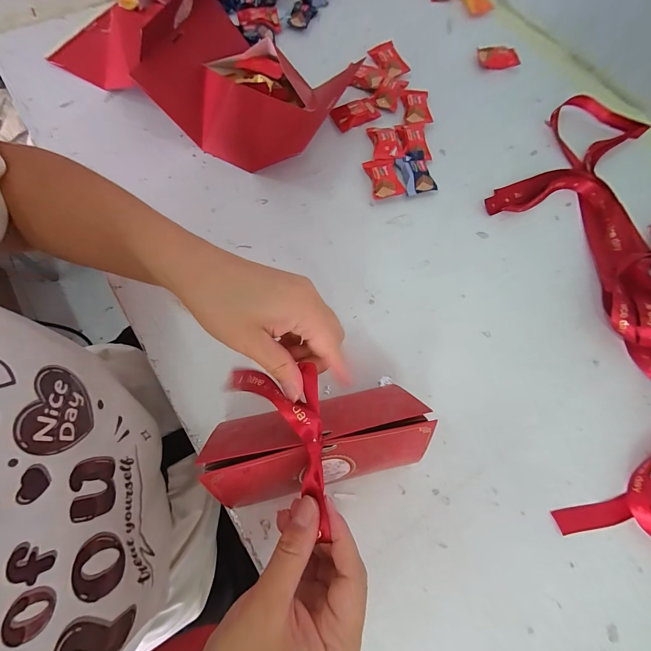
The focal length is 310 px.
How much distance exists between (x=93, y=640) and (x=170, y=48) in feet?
1.677

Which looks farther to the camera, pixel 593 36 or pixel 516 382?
pixel 593 36

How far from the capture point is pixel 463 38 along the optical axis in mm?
439

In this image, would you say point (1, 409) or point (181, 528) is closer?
point (1, 409)

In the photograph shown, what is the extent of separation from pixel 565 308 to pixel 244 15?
562 millimetres

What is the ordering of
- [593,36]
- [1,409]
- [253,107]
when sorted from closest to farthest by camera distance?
[1,409] < [253,107] < [593,36]

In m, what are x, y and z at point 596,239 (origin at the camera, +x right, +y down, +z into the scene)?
(0.318, -0.101, 0.363)

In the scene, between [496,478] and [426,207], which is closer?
[496,478]

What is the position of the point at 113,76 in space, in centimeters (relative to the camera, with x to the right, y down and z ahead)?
(-26.1, -30.6, 38.1)

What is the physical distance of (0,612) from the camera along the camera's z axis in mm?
143

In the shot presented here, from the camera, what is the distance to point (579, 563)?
263mm

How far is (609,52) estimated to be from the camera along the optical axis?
1.553ft

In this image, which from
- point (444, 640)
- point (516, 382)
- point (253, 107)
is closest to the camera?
point (444, 640)

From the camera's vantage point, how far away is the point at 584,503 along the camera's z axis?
0.277 metres

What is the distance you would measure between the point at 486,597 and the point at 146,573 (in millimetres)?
264

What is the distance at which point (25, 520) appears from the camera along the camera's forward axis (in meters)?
0.163

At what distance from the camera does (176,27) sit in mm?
338

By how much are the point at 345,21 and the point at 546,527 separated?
2.133ft

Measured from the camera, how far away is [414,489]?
0.897ft

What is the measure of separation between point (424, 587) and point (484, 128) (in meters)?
0.519

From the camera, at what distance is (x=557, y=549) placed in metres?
0.265

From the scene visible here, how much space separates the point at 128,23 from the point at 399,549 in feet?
2.059

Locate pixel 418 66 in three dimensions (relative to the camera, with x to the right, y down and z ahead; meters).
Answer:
(0.129, -0.357, 0.429)
